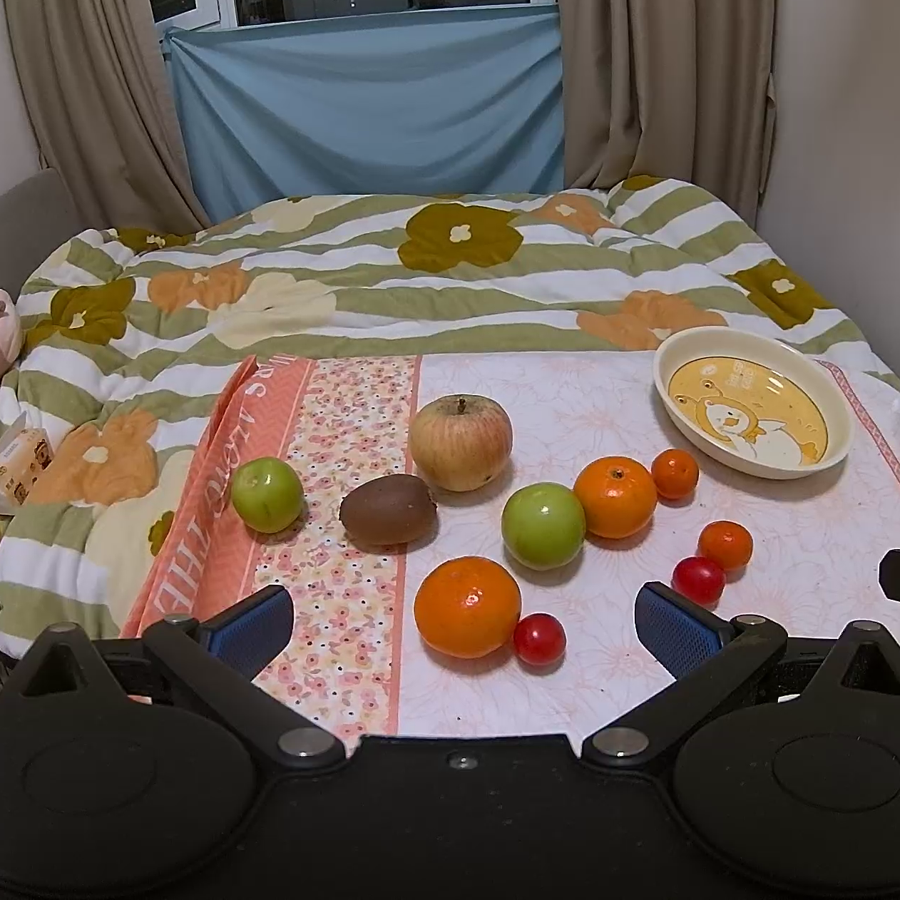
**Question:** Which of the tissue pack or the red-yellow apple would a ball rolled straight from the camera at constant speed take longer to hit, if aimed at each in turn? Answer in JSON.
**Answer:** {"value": "the tissue pack"}

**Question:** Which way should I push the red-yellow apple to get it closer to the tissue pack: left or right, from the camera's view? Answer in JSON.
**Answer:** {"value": "left"}

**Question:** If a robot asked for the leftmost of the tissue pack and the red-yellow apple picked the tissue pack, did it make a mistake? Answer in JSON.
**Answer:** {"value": "no"}

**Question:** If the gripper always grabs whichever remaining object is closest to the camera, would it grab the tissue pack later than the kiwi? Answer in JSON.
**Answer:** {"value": "yes"}

